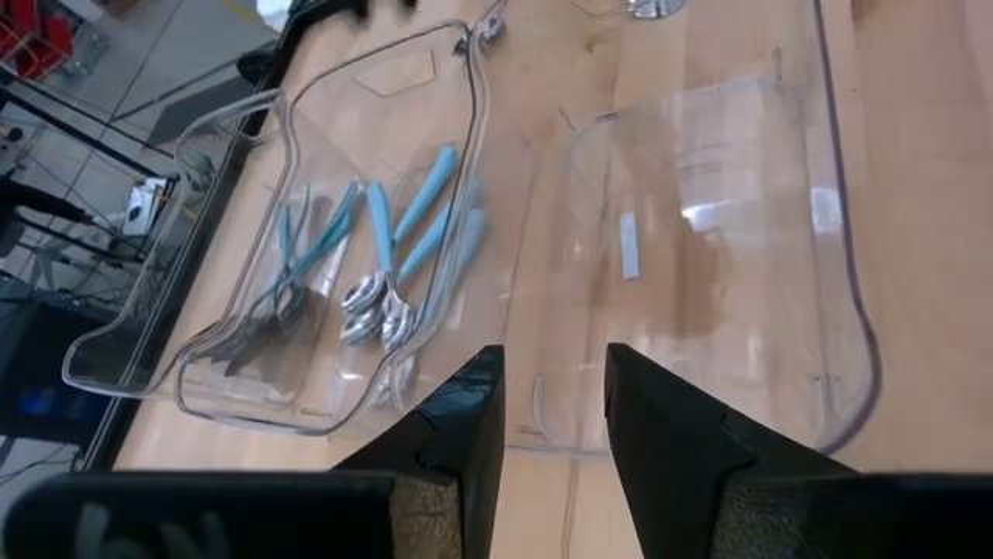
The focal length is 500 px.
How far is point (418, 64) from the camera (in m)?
0.522
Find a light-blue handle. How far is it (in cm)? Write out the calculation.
Pixel: (446, 160)
Edges: (401, 241), (453, 148)
Span in pixels = sqrt((453 - 401)^2 + (241 - 148)^2) = 107 px
Actual span ≈ 8.9 cm
Depth = focal length * actual span / span in pixels = 500 * 8.9 / 107 = 41.6 cm
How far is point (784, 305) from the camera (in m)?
0.248
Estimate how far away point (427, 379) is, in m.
0.344
